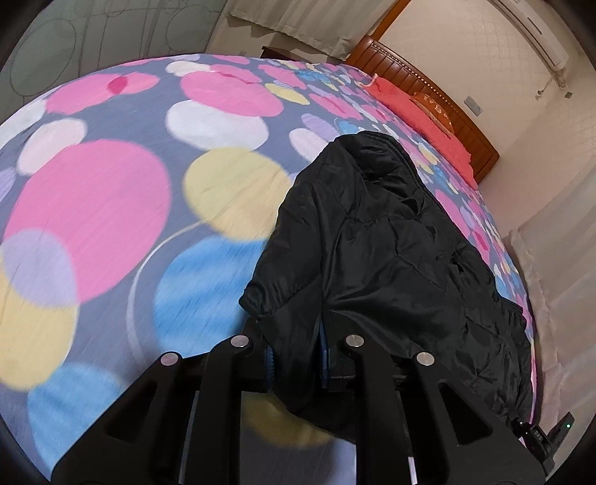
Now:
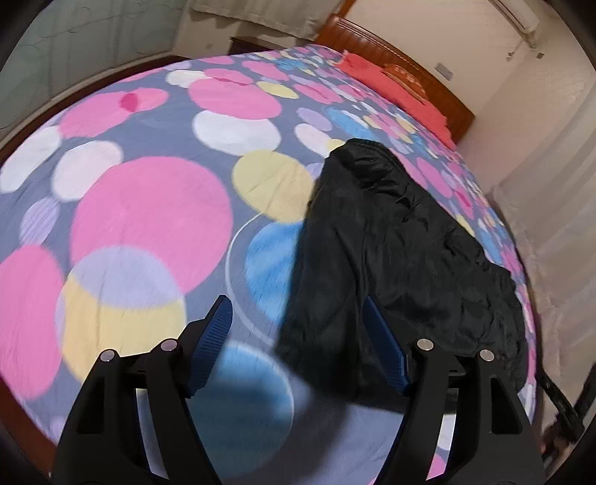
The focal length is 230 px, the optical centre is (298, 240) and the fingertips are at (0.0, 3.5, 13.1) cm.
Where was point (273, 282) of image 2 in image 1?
[191, 316]
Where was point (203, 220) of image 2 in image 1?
[131, 218]
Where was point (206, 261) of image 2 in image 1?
[114, 269]
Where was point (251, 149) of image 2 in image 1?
[224, 145]
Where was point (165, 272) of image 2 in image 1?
[70, 271]
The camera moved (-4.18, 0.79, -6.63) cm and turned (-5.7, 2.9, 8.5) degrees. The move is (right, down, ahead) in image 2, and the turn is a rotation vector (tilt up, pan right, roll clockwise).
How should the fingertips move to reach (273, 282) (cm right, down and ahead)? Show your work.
In image 1: (191, 316)
Lens distortion: too large to triangulate
Depth by eye ≈ 18.3 cm
Right of the camera = (x − centre x) × depth / focal length = (273 − 298) × 18.3 / 230 = -2.0 cm
Down from the camera = (y − centre y) × depth / focal length = (282 − 240) × 18.3 / 230 = 3.3 cm
Offset = (right, down, depth) − fingertips = (-2.0, 3.3, 18.3) − (0.0, 3.5, 13.1) = (-2.0, -0.2, 5.2) cm
Between the fingers? no
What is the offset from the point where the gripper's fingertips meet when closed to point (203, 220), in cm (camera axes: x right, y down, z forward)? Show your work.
In image 1: (131, 218)
Lens distortion: too large to triangulate
Depth by eye ≈ 18.5 cm
Right of the camera ≈ -8.2 cm
Down from the camera ≈ -1.7 cm
Offset = (right, down, depth) − fingertips = (-8.2, -1.7, 18.5) − (0.0, 3.5, 13.1) = (-8.2, -5.2, 5.4) cm
Between the fingers? no
